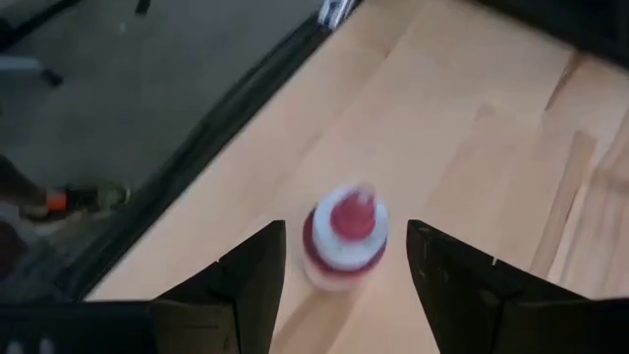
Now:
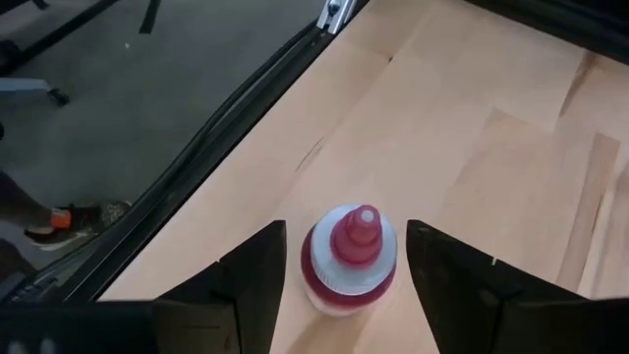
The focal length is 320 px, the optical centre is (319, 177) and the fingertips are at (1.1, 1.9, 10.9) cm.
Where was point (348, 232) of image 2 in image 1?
[347, 208]
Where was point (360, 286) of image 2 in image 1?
[354, 257]
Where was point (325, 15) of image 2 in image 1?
[326, 9]
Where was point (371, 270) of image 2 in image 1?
[365, 244]
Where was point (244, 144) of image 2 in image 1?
[246, 131]
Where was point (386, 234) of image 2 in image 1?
[380, 213]
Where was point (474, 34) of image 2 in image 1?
[470, 29]
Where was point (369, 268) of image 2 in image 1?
[363, 242]
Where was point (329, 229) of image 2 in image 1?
[330, 206]
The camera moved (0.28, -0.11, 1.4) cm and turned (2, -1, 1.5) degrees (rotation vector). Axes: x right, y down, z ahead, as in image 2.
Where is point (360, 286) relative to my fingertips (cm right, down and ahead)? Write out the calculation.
Match in image 1: (354, 257)
Lens distortion: small
Without the rotation = (354, 257) rotated by (-2, 1, -1.5) degrees = (362, 268)
Parallax in y = 268 - 286 = -18 px
Pixels from centre = 268 - 177 = 91 px
Depth = (focal length · move down - pixels from centre · move ahead) / parallax = (320 · (-0.11) - 91 · 1.4) / (-18) = (-35.2 - 127.4) / (-18) = -162.6 / (-18) = 9.0 cm
Right of the camera = (x - centre x) · depth / focal length = (360 - 319) · 9.0 / 320 = 1.2 cm
Down from the camera = (y - centre y) · depth / focal length = (286 - 177) · 9.0 / 320 = 3.1 cm
Offset = (right, down, depth) - fingertips = (1.2, 3.1, 9.0) - (1.1, 1.9, 10.9) = (0.1, 1.2, -1.9) cm
If I closed now, would that point be between the fingertips? yes
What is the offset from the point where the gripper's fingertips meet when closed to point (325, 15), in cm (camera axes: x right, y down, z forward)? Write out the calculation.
Match in image 1: (326, 9)
Lens distortion: small
Without the rotation = (326, 9) rotated by (-2, 1, -1.5) degrees = (327, 23)
Parallax in y = 23 - 15 = 8 px, too small to triangulate
Estimated depth ≈ 27.1 cm
Right of the camera ≈ 0.5 cm
Down from the camera ≈ -13.9 cm
Offset = (right, down, depth) - fingertips = (0.5, -13.9, 27.1) - (1.1, 1.9, 10.9) = (-0.6, -15.8, 16.2) cm
If I closed now, would that point be between the fingertips? no
